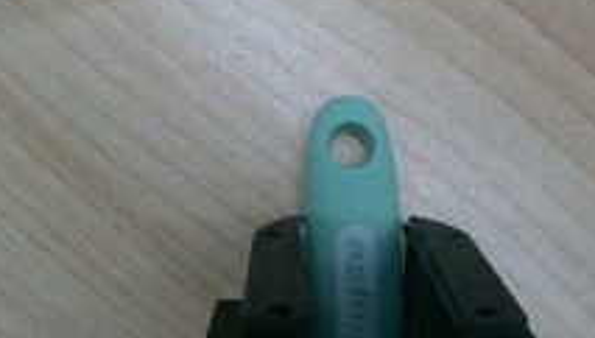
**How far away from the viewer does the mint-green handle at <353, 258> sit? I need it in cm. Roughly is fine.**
Close to 9 centimeters.

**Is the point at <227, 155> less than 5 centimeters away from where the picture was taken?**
No

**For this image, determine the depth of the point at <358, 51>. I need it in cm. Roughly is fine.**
Approximately 11 centimeters.

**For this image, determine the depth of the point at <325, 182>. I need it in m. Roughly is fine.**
About 0.09 meters from the camera.

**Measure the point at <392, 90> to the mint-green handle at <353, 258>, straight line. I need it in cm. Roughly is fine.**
They're about 4 centimeters apart.

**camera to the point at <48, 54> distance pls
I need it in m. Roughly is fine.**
0.11 meters, roughly.

